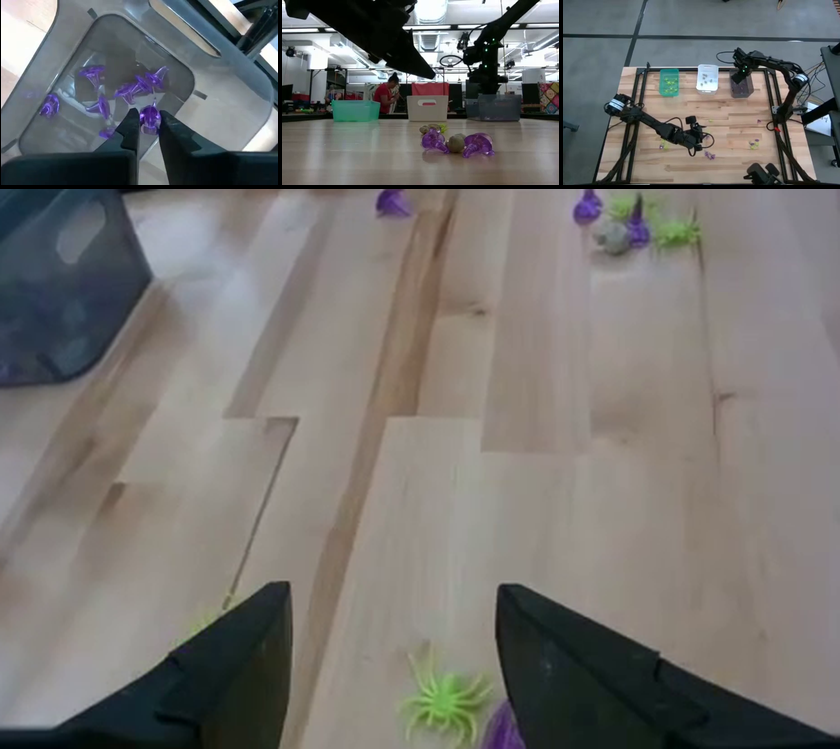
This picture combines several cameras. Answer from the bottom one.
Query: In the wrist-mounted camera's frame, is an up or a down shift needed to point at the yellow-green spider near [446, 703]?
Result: down
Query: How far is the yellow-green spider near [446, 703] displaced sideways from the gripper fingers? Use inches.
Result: 0.9 in to the right
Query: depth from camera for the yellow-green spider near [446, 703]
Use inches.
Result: 7.2 in
